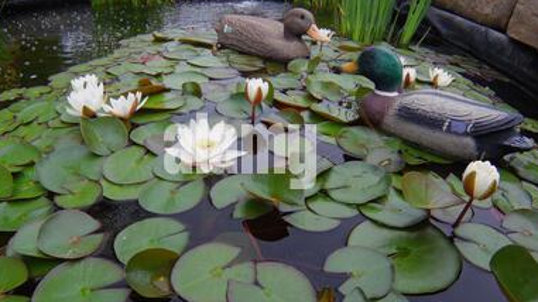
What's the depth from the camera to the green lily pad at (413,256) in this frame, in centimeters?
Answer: approximately 67.8 centimeters
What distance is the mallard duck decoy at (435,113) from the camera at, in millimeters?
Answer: approximately 882 millimeters
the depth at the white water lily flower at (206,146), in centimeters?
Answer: approximately 74.6 centimeters
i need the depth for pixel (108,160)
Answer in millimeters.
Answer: approximately 863 millimeters
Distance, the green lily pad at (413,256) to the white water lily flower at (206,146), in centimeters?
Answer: approximately 35.2 centimeters
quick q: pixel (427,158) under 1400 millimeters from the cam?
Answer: yes
